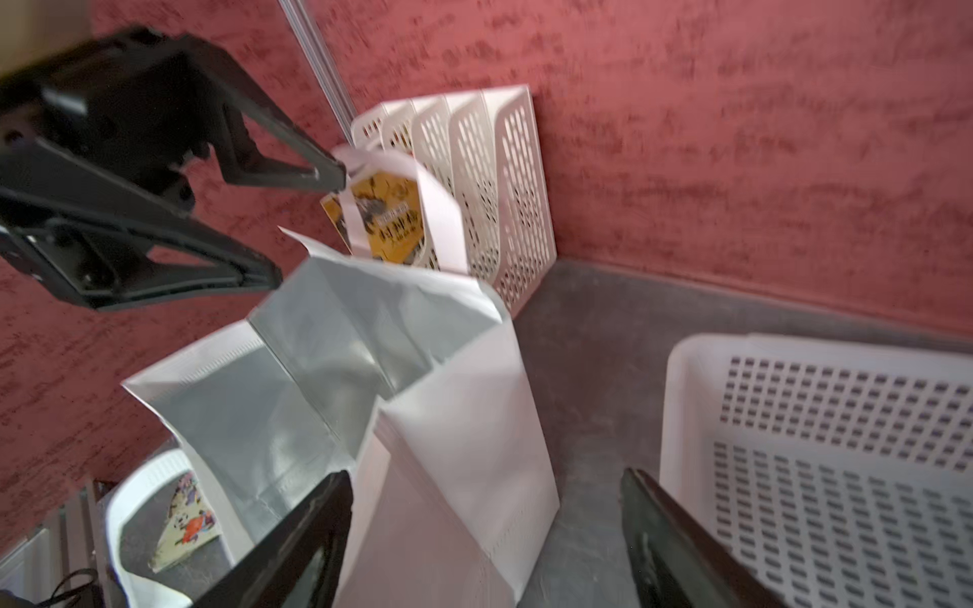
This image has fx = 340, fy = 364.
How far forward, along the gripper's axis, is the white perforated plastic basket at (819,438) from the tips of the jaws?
16.7 cm

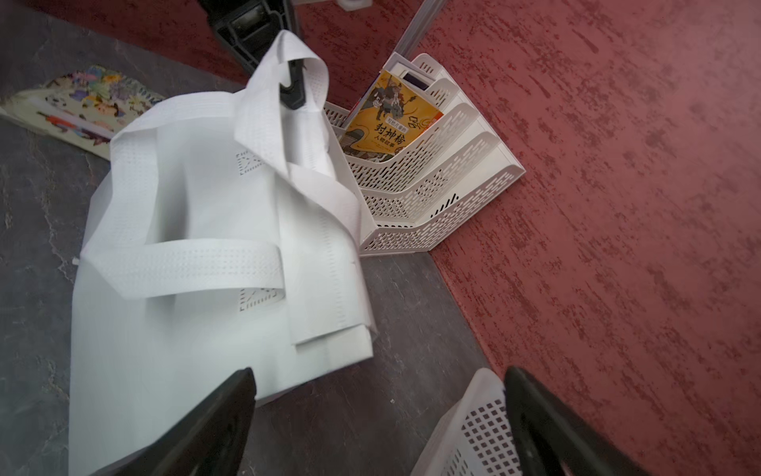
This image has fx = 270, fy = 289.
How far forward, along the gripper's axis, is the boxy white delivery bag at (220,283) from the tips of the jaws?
5.1 cm

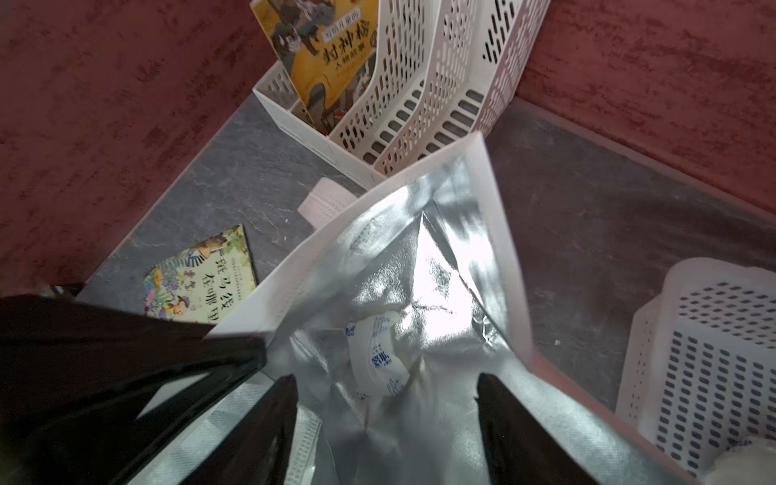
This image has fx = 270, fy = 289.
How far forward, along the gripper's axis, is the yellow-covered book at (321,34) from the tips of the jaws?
32.2 cm

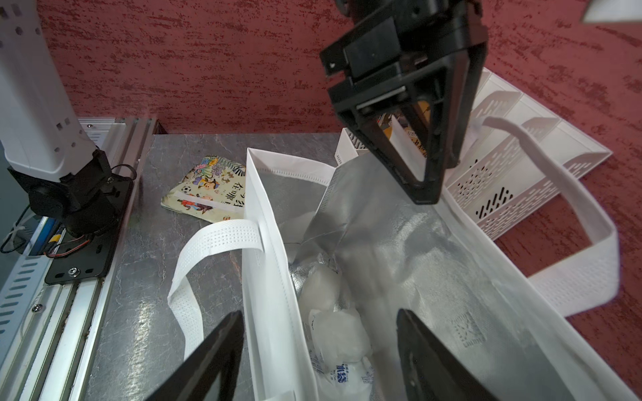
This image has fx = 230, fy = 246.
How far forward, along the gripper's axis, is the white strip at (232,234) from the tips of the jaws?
8.0 cm

